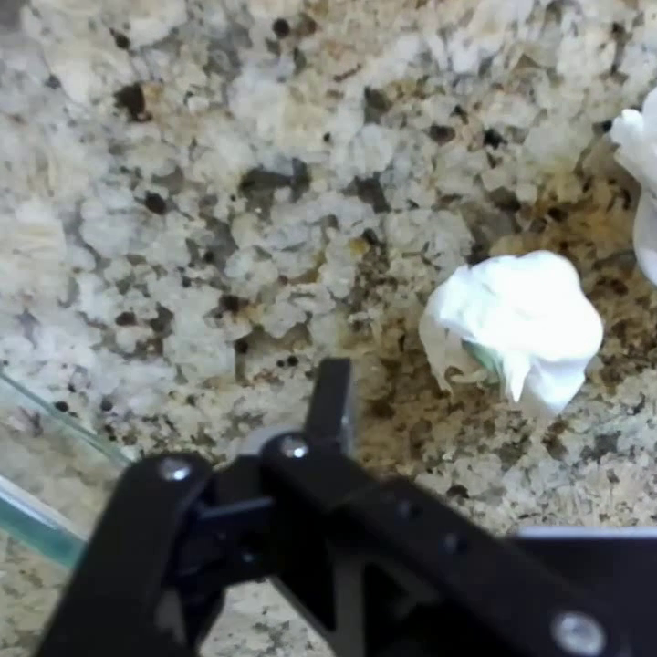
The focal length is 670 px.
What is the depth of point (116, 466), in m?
0.23
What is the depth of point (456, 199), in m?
0.20
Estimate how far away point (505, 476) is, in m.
0.25
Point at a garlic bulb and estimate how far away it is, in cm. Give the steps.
Position in the image: (512, 325)
Opposite edges: (428, 302), (598, 349)
Apparent span = √((598 - 428)² + (349 - 302)²) = 176 px
Actual span ≈ 5.0 cm
Distance = focal length × actual span / apparent span = 670 × 5.0 / 176 = 19.0 cm
